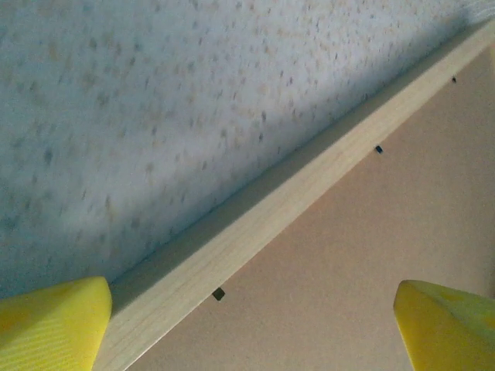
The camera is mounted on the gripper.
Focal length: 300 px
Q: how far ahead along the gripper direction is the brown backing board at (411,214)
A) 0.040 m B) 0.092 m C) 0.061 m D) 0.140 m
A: D)
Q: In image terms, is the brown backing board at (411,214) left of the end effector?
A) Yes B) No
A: B)
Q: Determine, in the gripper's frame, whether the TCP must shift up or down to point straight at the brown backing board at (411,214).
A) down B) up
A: A)
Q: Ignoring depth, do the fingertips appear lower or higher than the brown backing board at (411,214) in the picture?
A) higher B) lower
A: B)
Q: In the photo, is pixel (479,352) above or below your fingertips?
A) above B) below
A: B)
